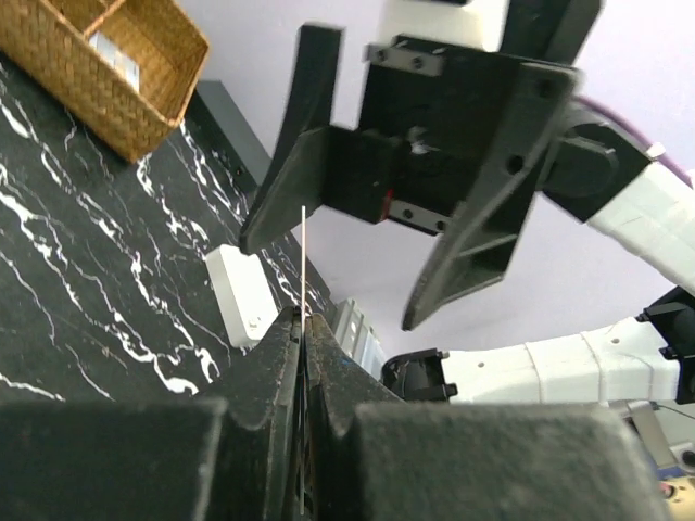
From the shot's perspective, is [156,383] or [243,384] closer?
[243,384]

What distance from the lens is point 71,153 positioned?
372 mm

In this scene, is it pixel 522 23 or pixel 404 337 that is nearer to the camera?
pixel 522 23

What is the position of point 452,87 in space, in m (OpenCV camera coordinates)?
(0.050, -0.083, 0.229)

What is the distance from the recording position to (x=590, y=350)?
44.0cm

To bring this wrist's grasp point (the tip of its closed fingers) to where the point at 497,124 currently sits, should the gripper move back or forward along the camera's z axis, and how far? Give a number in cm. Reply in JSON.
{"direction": "forward", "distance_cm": 7.7}

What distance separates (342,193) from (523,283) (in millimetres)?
534

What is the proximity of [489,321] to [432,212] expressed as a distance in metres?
0.55

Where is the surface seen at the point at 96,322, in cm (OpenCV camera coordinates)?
(-17.8, 4.4, 31.7)

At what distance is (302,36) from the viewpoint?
0.787 feet

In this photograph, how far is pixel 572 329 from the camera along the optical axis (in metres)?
0.75

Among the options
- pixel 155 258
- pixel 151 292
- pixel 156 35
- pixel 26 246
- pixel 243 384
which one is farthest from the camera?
pixel 156 35

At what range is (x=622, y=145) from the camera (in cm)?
30.0

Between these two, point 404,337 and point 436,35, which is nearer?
point 436,35

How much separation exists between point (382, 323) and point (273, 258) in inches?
10.47

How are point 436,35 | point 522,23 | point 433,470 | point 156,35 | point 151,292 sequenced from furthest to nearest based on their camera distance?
point 156,35 > point 151,292 > point 522,23 > point 436,35 > point 433,470

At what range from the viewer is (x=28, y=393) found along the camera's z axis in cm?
25.3

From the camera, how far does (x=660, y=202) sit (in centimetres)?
32.9

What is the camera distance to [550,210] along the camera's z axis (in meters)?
0.68

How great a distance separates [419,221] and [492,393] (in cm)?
24.6

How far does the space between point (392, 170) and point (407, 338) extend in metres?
0.57

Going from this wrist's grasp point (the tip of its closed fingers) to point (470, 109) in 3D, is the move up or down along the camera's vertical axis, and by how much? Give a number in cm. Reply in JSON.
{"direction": "up", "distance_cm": 9.1}

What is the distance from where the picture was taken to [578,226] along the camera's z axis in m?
0.69

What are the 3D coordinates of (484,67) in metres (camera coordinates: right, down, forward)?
(0.062, -0.088, 0.220)

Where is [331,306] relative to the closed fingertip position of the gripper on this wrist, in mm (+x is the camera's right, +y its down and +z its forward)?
(-11, 53, 583)

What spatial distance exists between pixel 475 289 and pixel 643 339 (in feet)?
0.95

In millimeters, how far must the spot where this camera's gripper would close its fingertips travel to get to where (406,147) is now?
144
